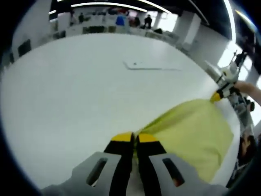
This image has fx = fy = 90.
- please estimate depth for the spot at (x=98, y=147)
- 10.4 cm from the camera.
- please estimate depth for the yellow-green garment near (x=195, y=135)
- 13.2 cm from the camera.
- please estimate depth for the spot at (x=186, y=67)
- 42.2 cm from the camera.
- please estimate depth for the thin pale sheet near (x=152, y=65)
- 30.5 cm from the camera.
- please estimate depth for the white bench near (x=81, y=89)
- 16.2 cm from the camera.
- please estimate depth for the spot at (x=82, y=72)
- 19.8 cm from the camera.
